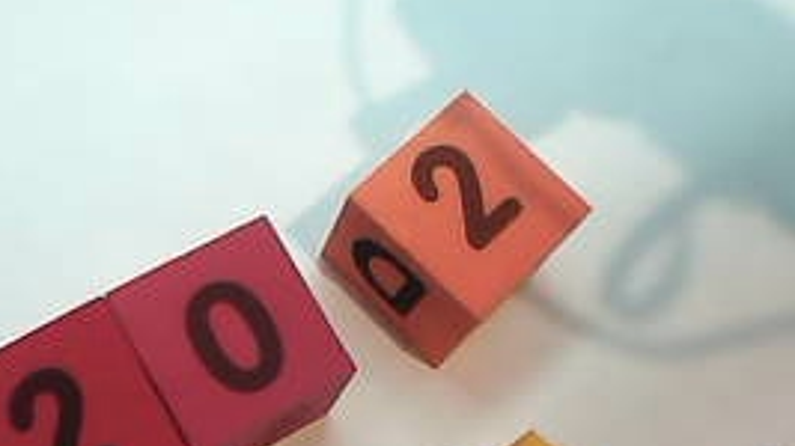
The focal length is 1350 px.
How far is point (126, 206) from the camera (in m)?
0.430
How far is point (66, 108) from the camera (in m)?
0.443
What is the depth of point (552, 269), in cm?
43.2
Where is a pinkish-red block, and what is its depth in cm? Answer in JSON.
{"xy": [245, 358], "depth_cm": 35.9}
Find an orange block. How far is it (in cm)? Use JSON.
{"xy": [463, 212], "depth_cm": 38.3}
